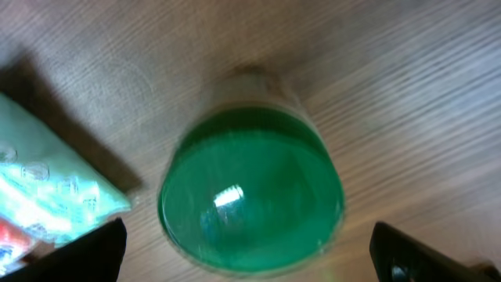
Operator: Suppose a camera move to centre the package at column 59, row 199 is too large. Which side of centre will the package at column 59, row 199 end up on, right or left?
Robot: Right.
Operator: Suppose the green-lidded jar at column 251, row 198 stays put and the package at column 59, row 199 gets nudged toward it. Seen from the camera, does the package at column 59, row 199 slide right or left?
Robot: Right.
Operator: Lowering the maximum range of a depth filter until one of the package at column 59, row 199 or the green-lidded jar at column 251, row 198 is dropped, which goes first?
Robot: The package.
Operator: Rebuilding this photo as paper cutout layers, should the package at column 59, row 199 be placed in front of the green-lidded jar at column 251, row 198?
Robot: No.
